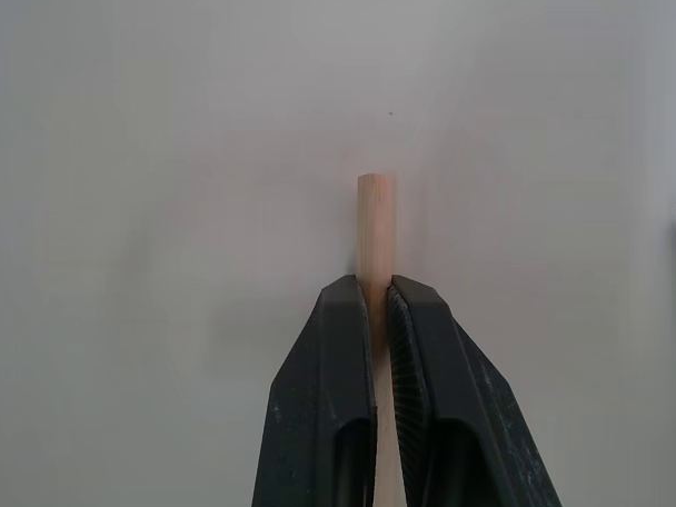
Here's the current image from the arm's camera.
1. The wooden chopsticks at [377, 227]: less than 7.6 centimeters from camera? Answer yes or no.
no
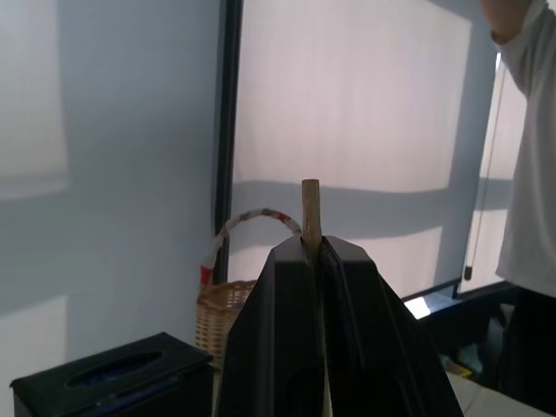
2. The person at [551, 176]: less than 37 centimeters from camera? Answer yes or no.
no
